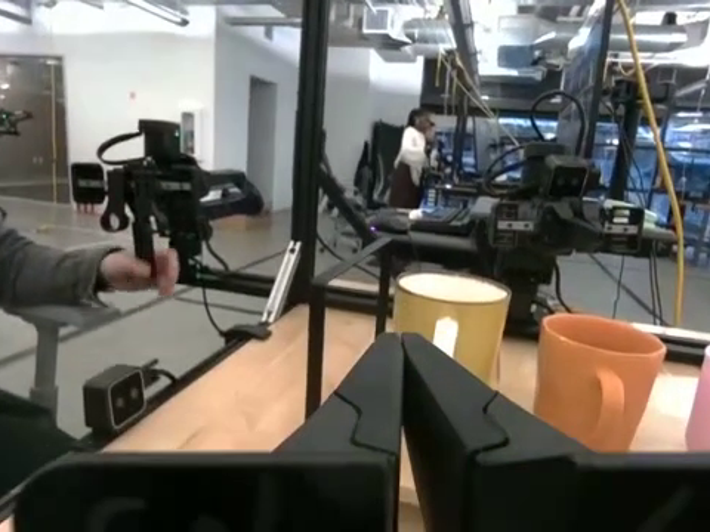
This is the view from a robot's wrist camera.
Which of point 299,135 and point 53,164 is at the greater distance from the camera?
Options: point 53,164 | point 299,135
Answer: point 53,164
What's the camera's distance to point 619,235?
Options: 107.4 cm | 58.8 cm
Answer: 58.8 cm
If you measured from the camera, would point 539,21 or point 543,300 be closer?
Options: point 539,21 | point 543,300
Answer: point 543,300
